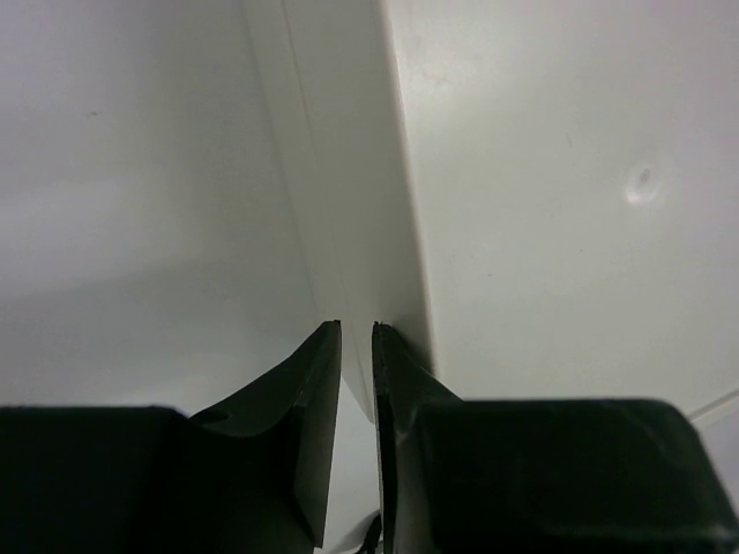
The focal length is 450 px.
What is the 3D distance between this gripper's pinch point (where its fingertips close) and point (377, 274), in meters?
0.021

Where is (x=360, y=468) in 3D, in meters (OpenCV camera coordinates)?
(-0.009, 0.139, 0.329)

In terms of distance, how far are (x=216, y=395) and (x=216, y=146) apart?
0.144 m

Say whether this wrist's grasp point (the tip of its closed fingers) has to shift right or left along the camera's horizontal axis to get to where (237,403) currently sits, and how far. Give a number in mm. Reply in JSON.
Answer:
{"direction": "left", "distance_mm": 18}

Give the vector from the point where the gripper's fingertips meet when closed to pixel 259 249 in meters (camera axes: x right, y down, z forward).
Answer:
(-0.057, -0.034, 0.104)

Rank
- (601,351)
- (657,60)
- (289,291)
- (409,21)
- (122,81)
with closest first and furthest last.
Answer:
(409,21) → (657,60) → (601,351) → (122,81) → (289,291)

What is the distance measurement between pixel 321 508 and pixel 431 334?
0.171 feet

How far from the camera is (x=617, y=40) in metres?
0.117

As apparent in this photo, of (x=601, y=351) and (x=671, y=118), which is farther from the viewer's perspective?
(x=601, y=351)

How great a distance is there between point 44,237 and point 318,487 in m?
0.199

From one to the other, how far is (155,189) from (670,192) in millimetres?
221

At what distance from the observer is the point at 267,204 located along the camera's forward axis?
0.810ft

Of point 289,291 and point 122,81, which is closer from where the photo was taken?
point 122,81

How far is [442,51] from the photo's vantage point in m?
0.100

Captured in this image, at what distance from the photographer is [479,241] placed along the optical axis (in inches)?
4.77

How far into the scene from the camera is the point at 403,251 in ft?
0.407

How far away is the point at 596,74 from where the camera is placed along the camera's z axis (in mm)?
117

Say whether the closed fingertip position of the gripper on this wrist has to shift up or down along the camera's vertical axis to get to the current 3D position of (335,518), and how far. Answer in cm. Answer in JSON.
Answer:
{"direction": "down", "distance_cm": 15.9}

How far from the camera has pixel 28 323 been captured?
224 mm

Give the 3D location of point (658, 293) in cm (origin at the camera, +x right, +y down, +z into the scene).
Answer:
(9.8, 0.6, 15.4)

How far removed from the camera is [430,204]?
11.2 cm

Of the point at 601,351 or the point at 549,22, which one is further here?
the point at 601,351

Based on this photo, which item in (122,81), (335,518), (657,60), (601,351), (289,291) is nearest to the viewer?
(657,60)

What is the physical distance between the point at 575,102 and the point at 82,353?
9.99 inches

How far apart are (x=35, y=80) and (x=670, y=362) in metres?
0.288

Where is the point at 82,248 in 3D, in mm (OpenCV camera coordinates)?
(-144, -14, 223)

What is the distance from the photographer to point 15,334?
0.223m
